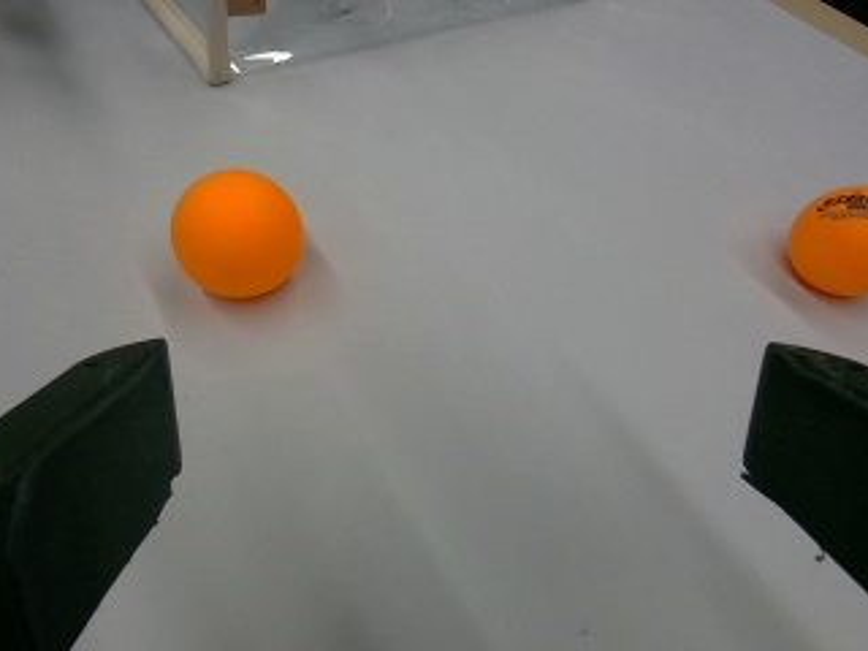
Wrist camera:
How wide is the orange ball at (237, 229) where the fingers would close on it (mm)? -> Approximately 38 millimetres
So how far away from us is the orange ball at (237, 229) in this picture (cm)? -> Approximately 17.0 centimetres
